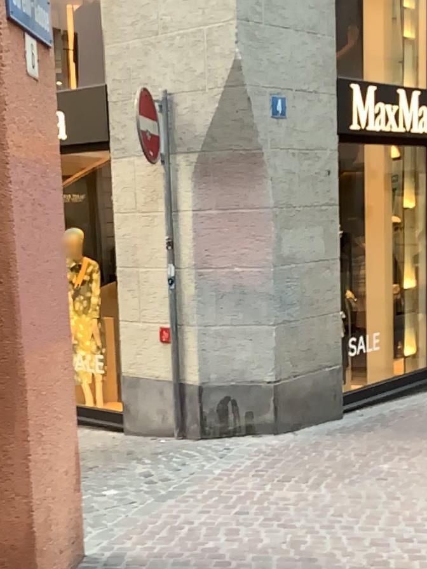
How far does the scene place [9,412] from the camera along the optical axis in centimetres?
386

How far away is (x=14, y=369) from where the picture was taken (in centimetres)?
389

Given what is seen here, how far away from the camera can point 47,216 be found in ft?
13.7

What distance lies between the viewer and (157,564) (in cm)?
453
